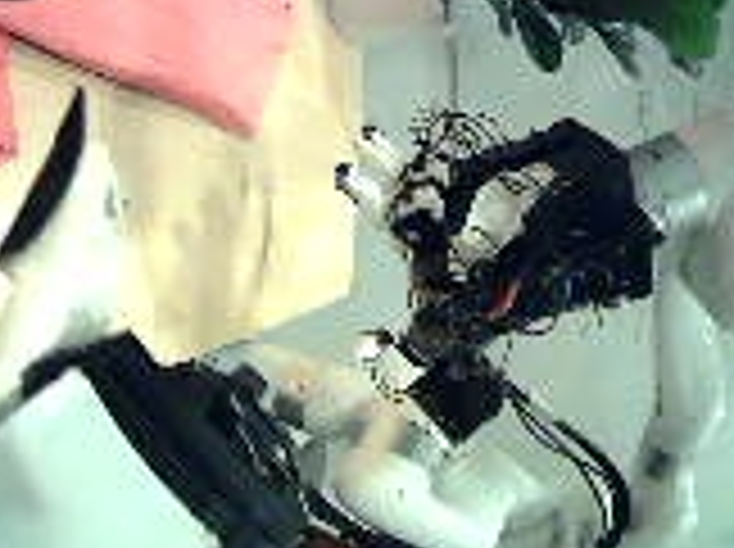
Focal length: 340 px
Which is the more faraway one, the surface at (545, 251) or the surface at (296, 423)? the surface at (296, 423)
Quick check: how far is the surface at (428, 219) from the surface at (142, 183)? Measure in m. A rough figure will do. 0.25 m
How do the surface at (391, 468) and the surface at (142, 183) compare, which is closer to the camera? the surface at (142, 183)
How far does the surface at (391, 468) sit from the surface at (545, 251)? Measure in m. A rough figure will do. 0.24 m
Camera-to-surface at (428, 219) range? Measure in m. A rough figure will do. 0.22 m
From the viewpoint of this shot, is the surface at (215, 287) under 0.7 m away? yep
